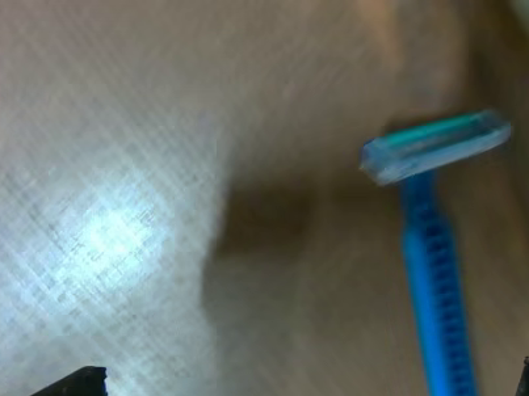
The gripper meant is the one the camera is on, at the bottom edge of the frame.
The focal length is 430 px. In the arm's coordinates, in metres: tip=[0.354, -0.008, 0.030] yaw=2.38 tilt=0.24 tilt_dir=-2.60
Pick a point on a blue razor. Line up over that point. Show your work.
Blue razor: pixel (403, 155)
Where the gripper would land: (292, 314)
Gap right in the image ≈ 0.028 m
Gap up in the image ≈ 0.050 m
Image right, in the arm's axes = (cos(yaw), sin(yaw)) = (cos(2.38), sin(2.38)) = (-0.724, 0.690)
Image up, in the arm's axes = (-sin(yaw), cos(yaw)) = (-0.690, -0.724)
Move = gap right · image right + gap up · image up = 0.028 · (-0.724, 0.690) + 0.050 · (-0.690, -0.724) = (-0.055, -0.017) m
Target = tip + move = (0.354, -0.008) + (-0.055, -0.017) = (0.299, -0.025) m
Length of the move = √((-0.055)² + (-0.017)²) = 0.058 m
Lined up already (within 0.02 m)? 0.058 ≥ 0.02, so no
